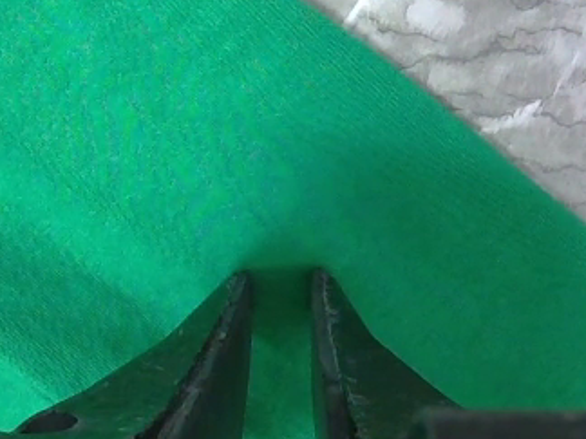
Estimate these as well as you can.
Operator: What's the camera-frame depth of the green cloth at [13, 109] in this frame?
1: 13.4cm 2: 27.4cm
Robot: 1
